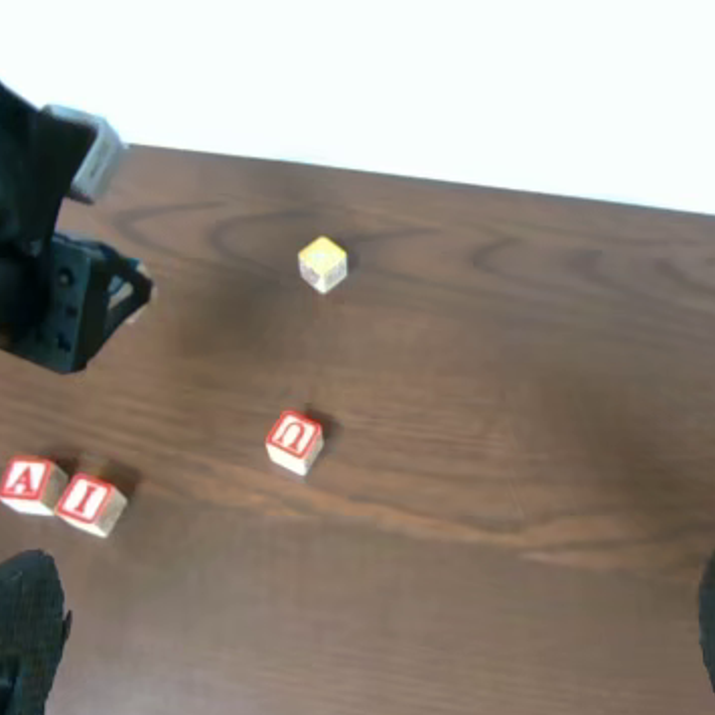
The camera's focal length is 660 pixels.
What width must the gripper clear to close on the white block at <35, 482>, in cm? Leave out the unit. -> 3.9
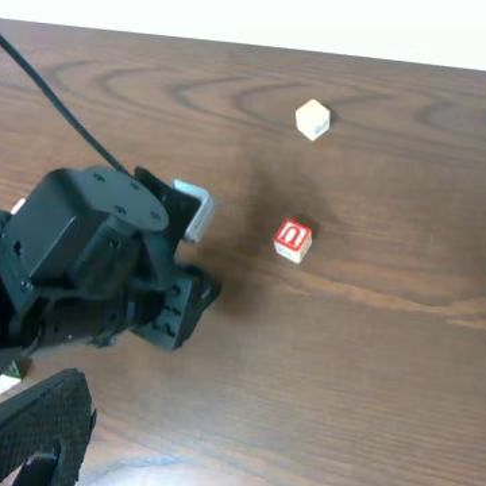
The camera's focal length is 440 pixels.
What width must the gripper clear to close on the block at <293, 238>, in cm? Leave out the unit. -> 3.7
